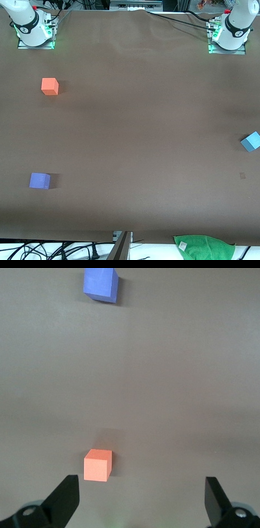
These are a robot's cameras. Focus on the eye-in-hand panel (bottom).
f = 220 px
<question>The purple block at (x=100, y=284) is the target. How far do I shift sideways and vertically to align (cm)?</question>
<answer>Left by 10.9 cm / up by 27.7 cm.</answer>
<question>In gripper-forward terms, how far away is the orange block at (x=98, y=465) from the tips (cm)?</question>
<answer>Approximately 38.2 cm.</answer>
<question>What's the lateral misalignment of the orange block at (x=98, y=465) relative to the jaws (cm)?</question>
<answer>Left by 14.1 cm.</answer>
<question>How far is the purple block at (x=100, y=284) from where the picture was taken (cm)?</question>
<answer>Approximately 45.9 cm.</answer>
